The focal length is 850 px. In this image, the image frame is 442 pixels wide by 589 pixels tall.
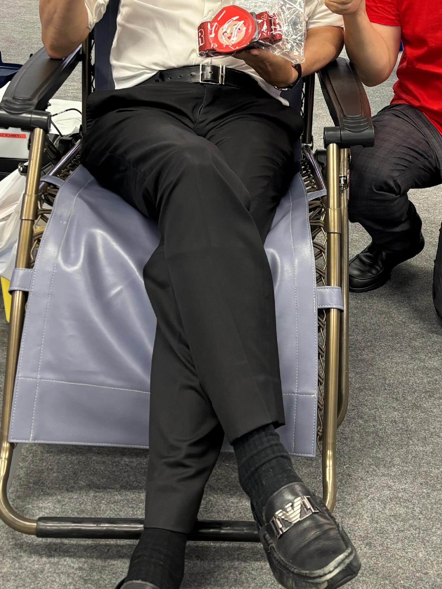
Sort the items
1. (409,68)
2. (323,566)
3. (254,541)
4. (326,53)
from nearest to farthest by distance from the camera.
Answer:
(323,566)
(254,541)
(326,53)
(409,68)

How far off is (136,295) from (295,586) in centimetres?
52

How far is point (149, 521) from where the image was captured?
1.25 metres

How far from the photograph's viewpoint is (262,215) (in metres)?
1.46

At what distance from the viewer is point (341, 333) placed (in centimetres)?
142

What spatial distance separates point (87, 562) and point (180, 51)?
3.17ft

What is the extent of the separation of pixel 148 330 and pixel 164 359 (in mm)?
112

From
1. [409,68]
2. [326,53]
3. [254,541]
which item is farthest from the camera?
[409,68]

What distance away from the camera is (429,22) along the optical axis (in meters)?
1.86

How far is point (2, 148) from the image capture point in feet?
7.25

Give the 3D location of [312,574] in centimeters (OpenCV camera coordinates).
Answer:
(12, 36, 113)

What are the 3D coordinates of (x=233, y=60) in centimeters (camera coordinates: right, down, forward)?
(2, -47, 166)

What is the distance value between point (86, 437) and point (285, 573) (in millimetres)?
438

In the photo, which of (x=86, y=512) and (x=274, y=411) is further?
(x=86, y=512)

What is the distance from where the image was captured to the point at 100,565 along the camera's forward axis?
4.70ft

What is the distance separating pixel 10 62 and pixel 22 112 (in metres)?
2.34

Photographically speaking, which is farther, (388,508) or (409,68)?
(409,68)

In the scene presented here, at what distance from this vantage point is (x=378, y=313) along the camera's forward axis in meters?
2.16

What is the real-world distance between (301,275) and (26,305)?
0.46m

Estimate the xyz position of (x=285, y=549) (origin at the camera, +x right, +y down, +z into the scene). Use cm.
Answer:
(9, 33, 115)

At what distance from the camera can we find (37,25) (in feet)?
14.1

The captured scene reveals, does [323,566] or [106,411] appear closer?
[323,566]

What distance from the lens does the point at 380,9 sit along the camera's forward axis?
190 centimetres
